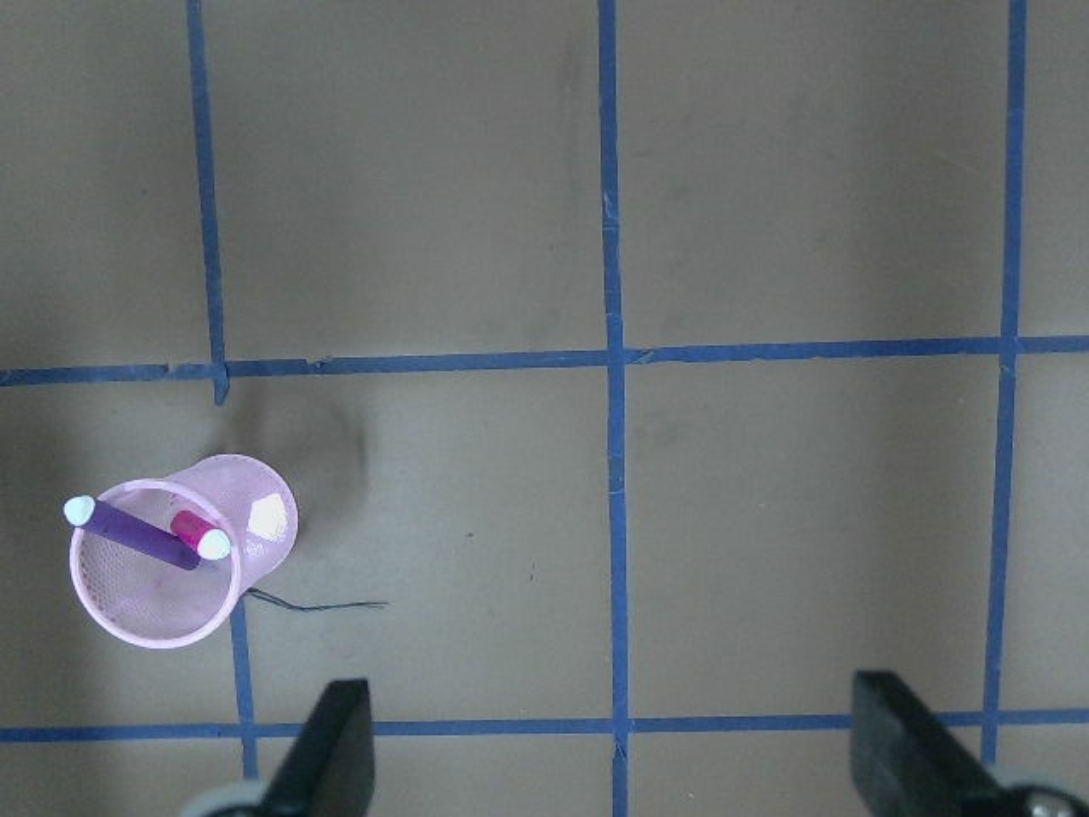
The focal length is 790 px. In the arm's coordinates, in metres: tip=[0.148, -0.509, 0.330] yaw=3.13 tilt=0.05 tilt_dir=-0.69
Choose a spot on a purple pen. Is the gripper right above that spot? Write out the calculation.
Purple pen: pixel (85, 511)
Where the gripper would land: (588, 467)
Offset right in the image ≈ -0.238 m
Offset up in the image ≈ 0.000 m
Image right, in the arm's axes = (cos(yaw), sin(yaw)) = (cos(3.13), sin(3.13)) = (-1.000, 0.012)
Image up, in the arm's axes = (-sin(yaw), cos(yaw)) = (-0.012, -1.000)
Move = offset right × image right + offset up × image up = -0.238 × (-1.000, 0.012) + 0.000 × (-0.012, -1.000) = (0.238, -0.003) m
Goal = tip + move = (0.148, -0.509) + (0.238, -0.003) = (0.386, -0.512) m
Length of the move = √(0.238² + (-0.003)²) = 0.238 m
Lined up (within 0.02 m)? 0.238 ≥ 0.02, so no
